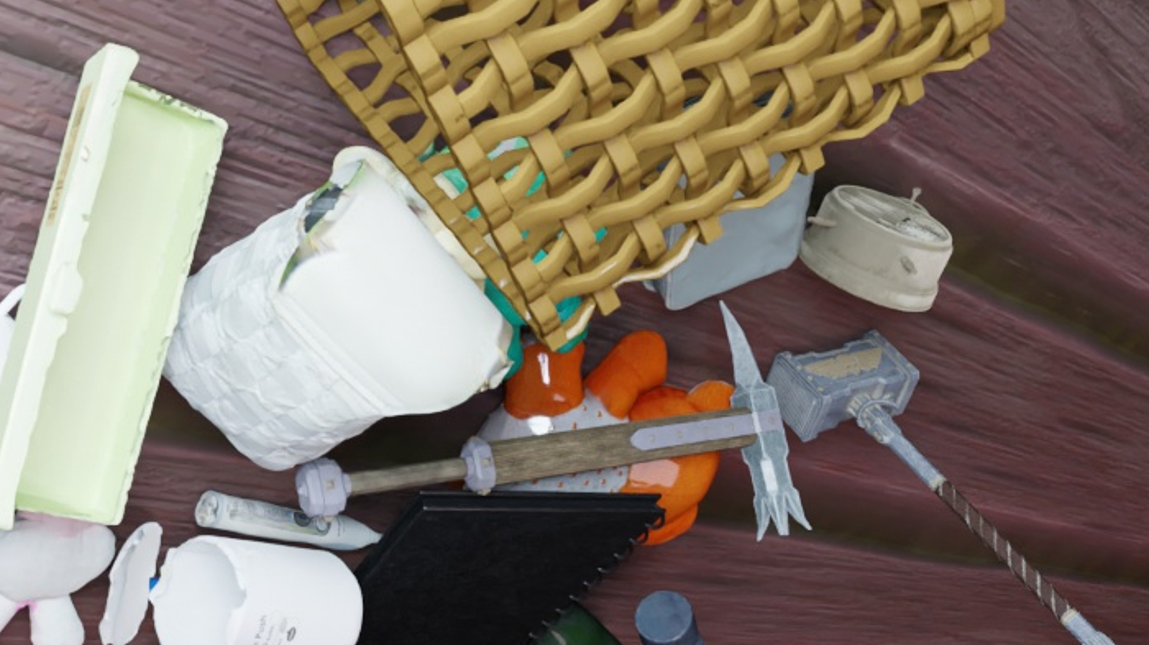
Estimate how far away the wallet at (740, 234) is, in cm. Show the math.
Edge pixels: (648, 285), (809, 198)
Physical size ≈ 10.5 cm
Size in the image = √((809 - 648)² + (285 - 198)²) = 183 px
Focal length ≈ 1510 px
Distance = focal length × physical size / size in the image = 1510 × 10.5 / 183 = 86.6 cm
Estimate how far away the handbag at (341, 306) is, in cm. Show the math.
Edge pixels: (219, 430), (454, 238)
Physical size ≈ 14.1 cm
Size in the image = √((454 - 219)² + (430 - 238)²) = 303 px
Distance = focal length × physical size / size in the image = 1510 × 14.1 / 303 = 70.3 cm
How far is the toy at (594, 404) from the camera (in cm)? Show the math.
Edge pixels: (507, 380), (718, 469)
Physical size ≈ 14.4 cm
Size in the image = √((718 - 507)² + (469 - 380)²) = 229 px
Distance = focal length × physical size / size in the image = 1510 × 14.4 / 229 = 95.0 cm
